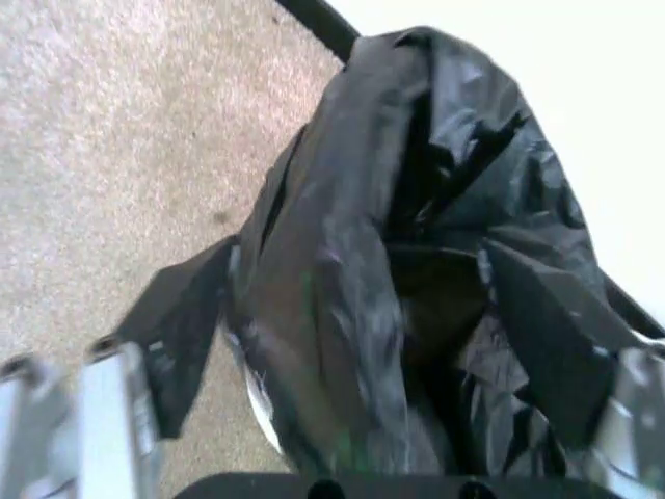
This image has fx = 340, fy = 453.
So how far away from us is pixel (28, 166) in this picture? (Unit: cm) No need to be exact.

Approx. 34 cm

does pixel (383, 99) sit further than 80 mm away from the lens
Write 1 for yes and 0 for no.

1

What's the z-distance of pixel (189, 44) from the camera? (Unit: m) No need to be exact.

Approx. 0.46 m

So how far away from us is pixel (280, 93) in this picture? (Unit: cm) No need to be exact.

Approx. 52 cm

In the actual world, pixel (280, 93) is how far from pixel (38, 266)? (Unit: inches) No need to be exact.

Approx. 13 in

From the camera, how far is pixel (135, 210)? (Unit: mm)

Approx. 380 mm

